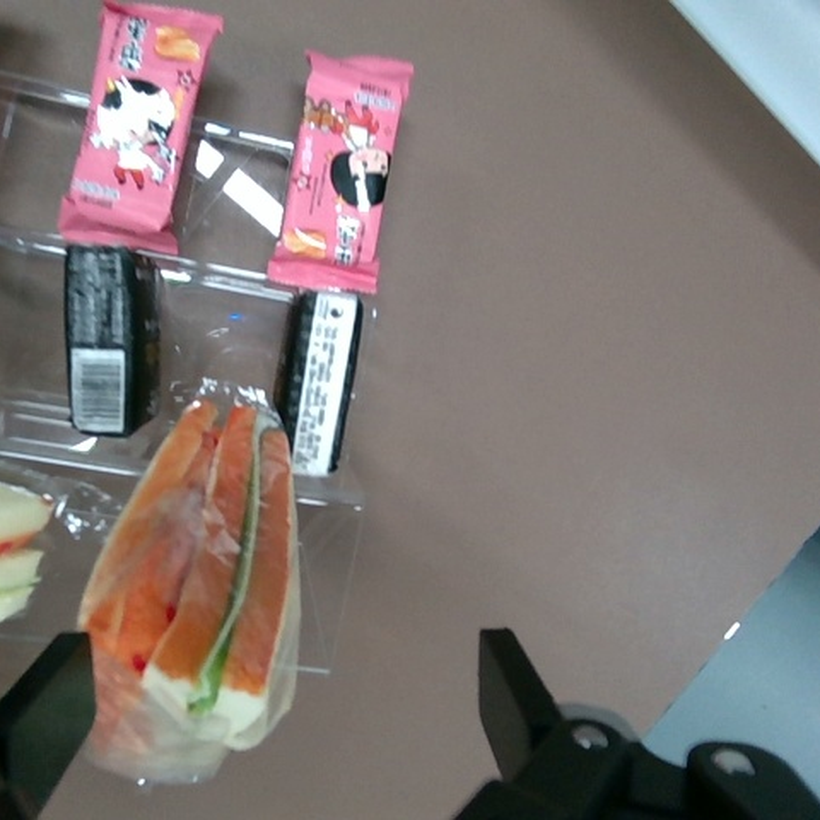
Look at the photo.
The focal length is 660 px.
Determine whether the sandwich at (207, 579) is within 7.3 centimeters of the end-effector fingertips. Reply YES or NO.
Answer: YES
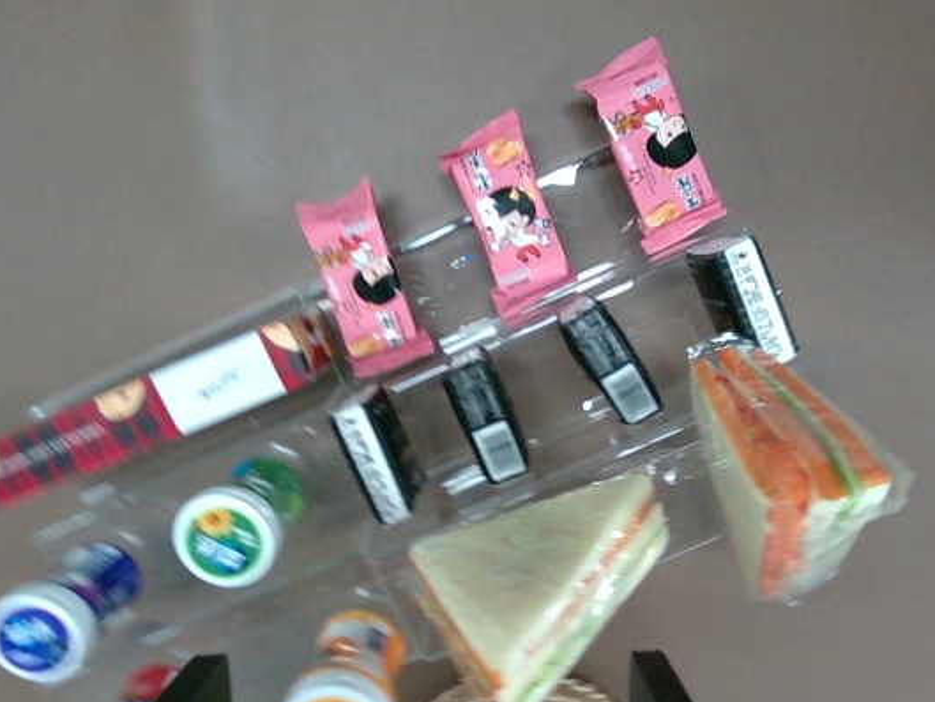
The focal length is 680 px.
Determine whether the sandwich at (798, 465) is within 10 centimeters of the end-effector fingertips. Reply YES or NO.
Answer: NO
